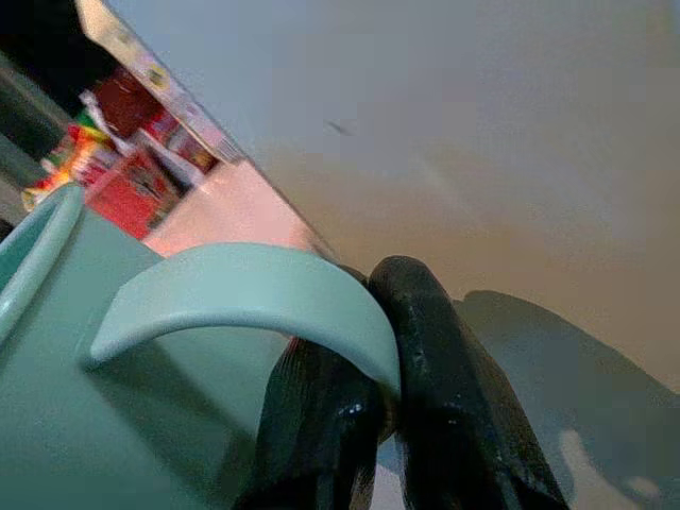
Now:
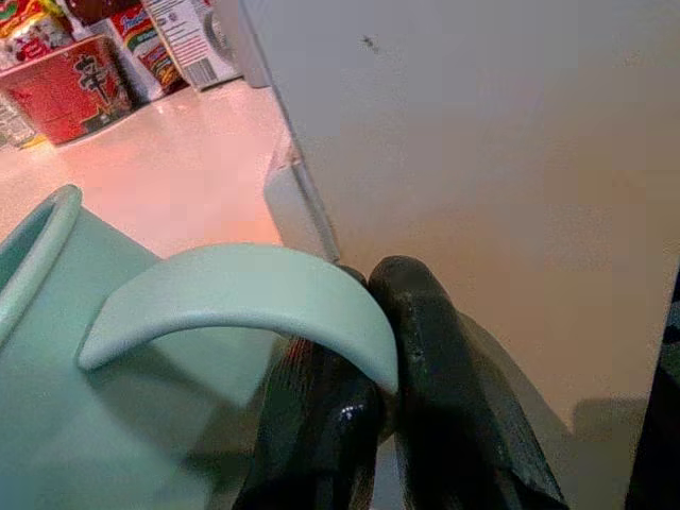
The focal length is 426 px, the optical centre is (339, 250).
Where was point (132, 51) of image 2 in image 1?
[168, 148]
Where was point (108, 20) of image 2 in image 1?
[141, 129]
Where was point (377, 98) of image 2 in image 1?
[358, 165]
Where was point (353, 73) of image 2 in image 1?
[331, 153]
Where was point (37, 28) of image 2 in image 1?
[93, 157]
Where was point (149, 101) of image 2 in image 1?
[192, 185]
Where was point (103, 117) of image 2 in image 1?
[159, 212]
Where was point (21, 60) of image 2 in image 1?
[87, 187]
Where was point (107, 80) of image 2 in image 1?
[156, 181]
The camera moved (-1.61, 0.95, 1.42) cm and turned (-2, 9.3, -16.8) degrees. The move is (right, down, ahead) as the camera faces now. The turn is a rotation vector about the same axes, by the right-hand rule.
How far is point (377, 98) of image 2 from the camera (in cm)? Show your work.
Same point in image 1: (358, 165)
Lens distortion: small
Without the rotation = (358, 165) rotated by (2, -9.3, 16.8) degrees = (316, 149)
Parallax in x = 316 − 377 = -61 px
Pixels from centre = 316 − 339 = -23 px
Depth = (focal length × move right − pixels from centre × move ahead) ÷ parallax = (426 × (-1.61) − (-23) × 1.42) ÷ (-61) = (-685.86 − (-32.66)) ÷ (-61) = -653.2 ÷ (-61) = 10.7 cm
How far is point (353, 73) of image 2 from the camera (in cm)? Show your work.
Same point in image 1: (331, 153)
Lens distortion: small
Without the rotation = (331, 153) rotated by (2, -9.3, 16.8) degrees = (293, 128)
Parallax in x = 293 − 353 = -60 px
Pixels from centre = 293 − 339 = -46 px
Depth = (focal length × move right − pixels from centre × move ahead) ÷ parallax = (426 × (-1.61) − (-46) × 1.42) ÷ (-60) = (-685.86 − (-65.32)) ÷ (-60) = -620.54 ÷ (-60) = 10.3 cm
